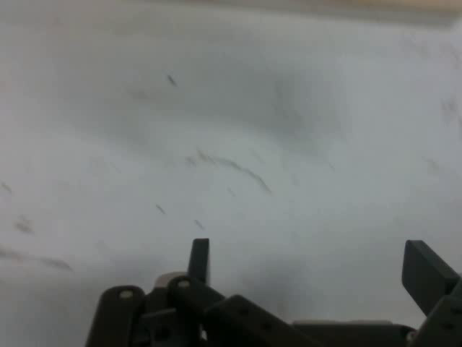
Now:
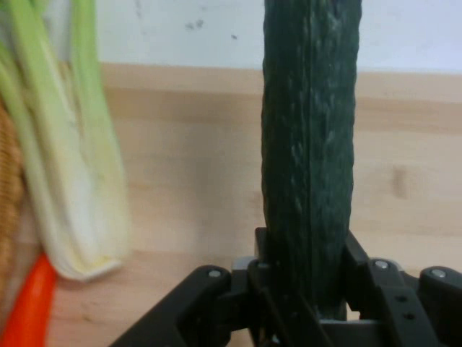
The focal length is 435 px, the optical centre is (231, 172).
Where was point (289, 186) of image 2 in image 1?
out of view
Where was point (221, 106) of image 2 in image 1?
out of view
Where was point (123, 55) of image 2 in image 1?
out of view
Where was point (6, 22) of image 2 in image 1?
out of view
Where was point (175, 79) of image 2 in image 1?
out of view
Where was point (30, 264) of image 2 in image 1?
out of view
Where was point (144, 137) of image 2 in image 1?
out of view
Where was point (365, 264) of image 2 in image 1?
on the gripper
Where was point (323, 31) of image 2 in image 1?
out of view
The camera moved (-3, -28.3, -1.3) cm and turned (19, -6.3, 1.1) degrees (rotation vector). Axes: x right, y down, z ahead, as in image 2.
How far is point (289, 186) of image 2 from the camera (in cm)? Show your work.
Same point in image 1: out of view, so can't triangulate
Depth by eye ≈ 14.3 cm
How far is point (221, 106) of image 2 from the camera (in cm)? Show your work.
Same point in image 1: out of view, so can't triangulate
Depth by eye ≈ 31.8 cm
